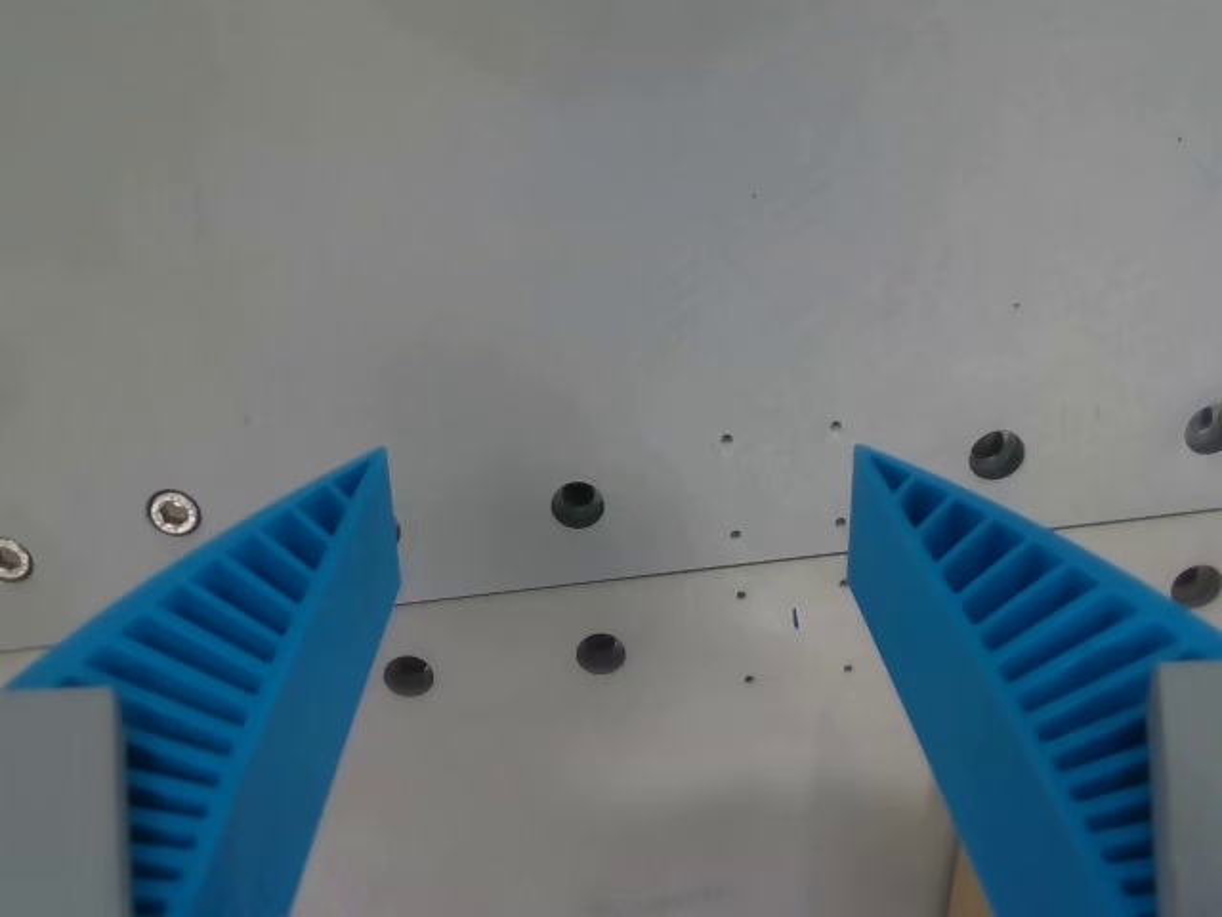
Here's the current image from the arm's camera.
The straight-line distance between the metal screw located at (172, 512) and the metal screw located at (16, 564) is 6 cm.
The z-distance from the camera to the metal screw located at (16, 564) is 40 cm.
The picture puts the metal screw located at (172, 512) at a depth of 39 cm.
